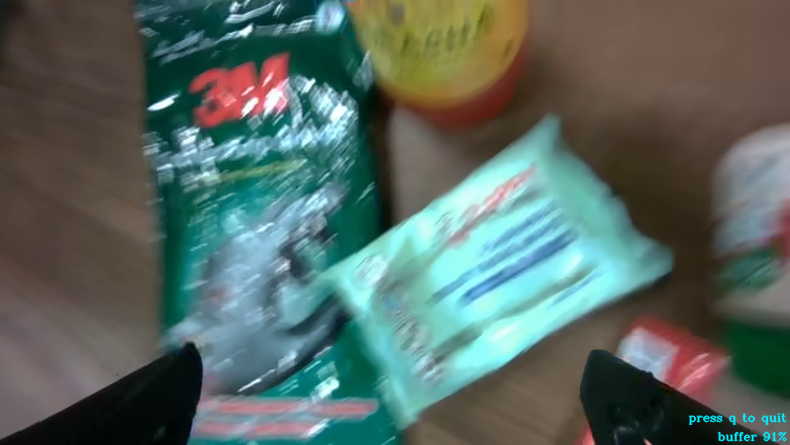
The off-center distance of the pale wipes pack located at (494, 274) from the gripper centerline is 41 millimetres right.
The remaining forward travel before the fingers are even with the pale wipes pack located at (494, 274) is 64 millimetres.
